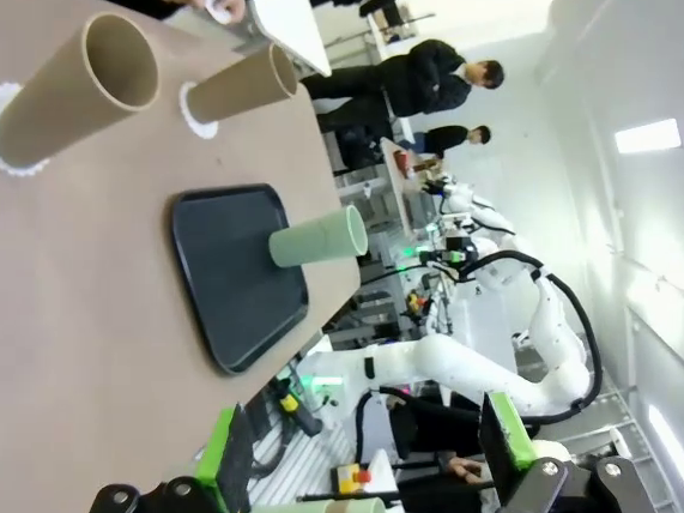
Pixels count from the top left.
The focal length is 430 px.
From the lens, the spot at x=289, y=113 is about 40.1 inches away.
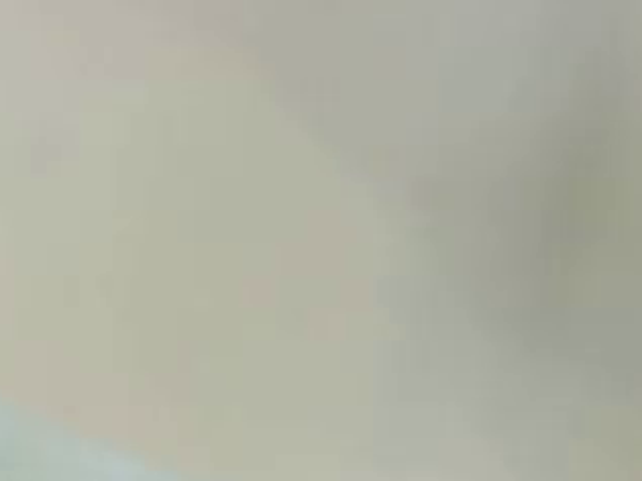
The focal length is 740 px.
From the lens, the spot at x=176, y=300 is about 17.0 inches away.
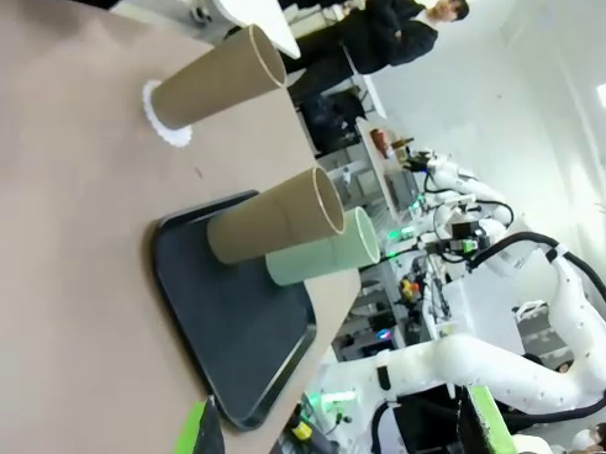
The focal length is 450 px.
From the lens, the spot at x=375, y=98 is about 137.0 inches away.
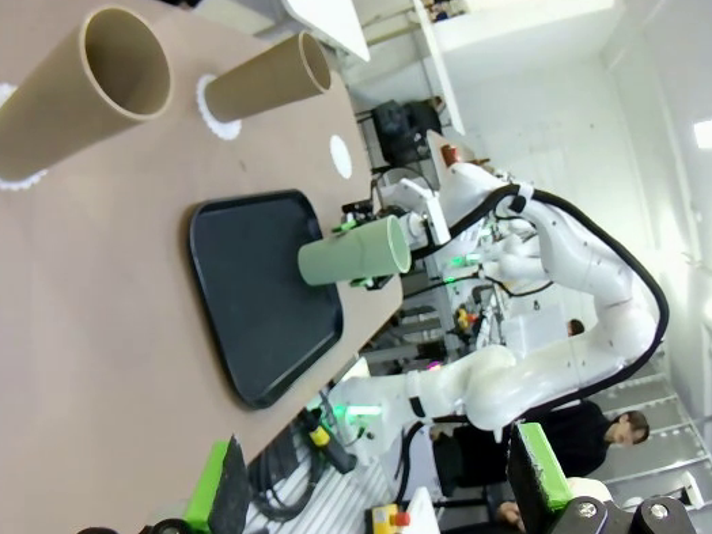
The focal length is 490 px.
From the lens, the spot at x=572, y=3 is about 137.8 inches away.
